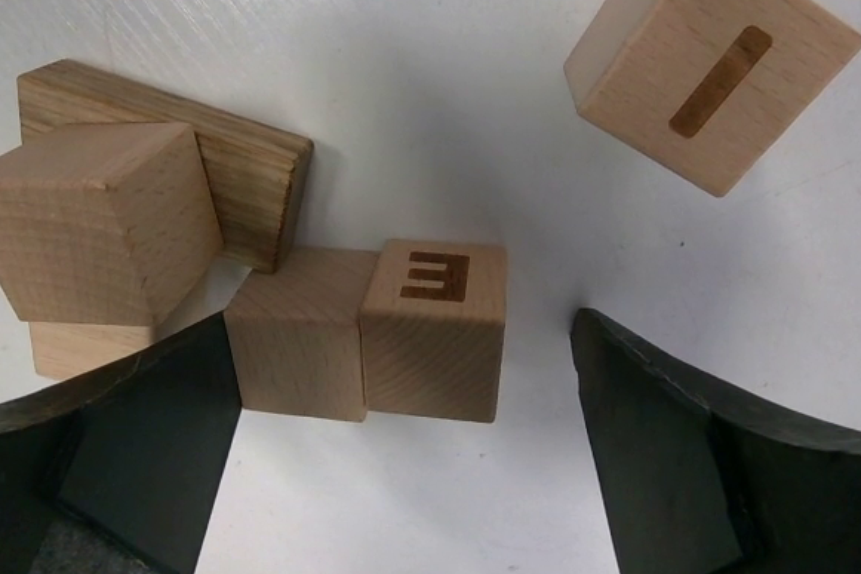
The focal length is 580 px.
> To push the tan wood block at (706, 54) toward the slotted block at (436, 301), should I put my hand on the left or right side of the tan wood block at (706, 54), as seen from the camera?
right
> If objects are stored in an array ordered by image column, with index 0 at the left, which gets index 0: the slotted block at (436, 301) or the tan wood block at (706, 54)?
the slotted block
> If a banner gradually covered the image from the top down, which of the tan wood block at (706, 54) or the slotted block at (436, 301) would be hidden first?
the tan wood block
